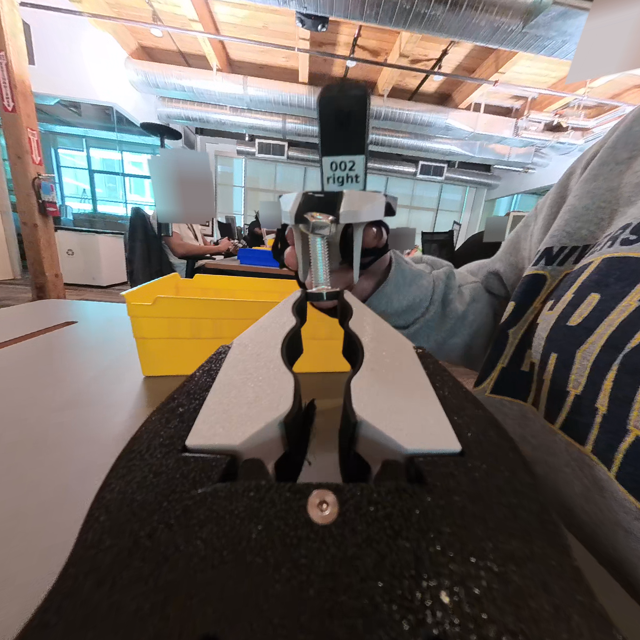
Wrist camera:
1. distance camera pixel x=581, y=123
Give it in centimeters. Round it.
Somewhere near 391 centimeters.
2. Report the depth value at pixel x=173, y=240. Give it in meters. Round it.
About 1.78 meters from the camera.
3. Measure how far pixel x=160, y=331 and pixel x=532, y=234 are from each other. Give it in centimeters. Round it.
approx 45 centimeters
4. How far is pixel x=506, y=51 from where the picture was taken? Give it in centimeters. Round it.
I'd estimate 309 centimeters.
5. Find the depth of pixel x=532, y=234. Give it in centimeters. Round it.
Approximately 32 centimeters.
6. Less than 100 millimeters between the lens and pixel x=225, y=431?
Yes
